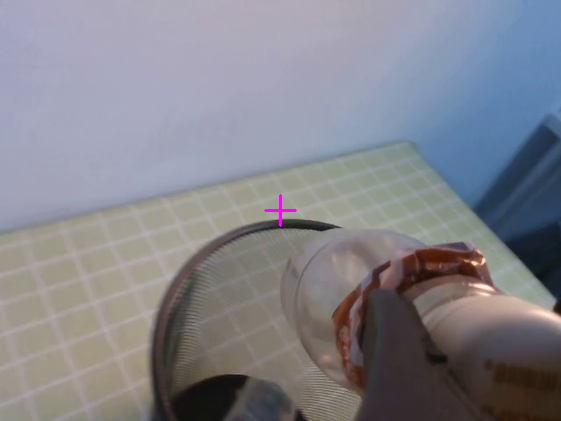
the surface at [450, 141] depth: 42.4 in
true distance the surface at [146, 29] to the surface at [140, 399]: 15.4 in
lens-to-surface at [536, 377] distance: 4.1 in
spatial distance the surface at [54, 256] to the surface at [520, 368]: 25.8 in
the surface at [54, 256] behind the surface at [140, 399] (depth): 3.8 in
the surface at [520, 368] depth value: 4.1 in
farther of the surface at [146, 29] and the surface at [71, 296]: The surface at [71, 296]
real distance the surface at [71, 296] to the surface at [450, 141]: 30.8 in
